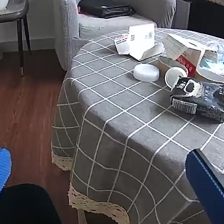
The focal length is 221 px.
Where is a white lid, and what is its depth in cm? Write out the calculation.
Pixel: (146, 73)
Opposite edges: (132, 72), (159, 73)
Size in pixels = sqrt((159 - 132)**2 + (73 - 72)**2) = 27 px
True size ~ 3.9 cm
Distance from the camera = focal length * true size / size in pixels = 221 * 3.9 / 27 = 31.9 cm
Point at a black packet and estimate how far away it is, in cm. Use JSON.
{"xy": [204, 99], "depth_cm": 23.6}
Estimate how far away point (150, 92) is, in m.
0.288
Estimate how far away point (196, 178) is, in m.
0.090
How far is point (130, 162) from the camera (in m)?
0.222
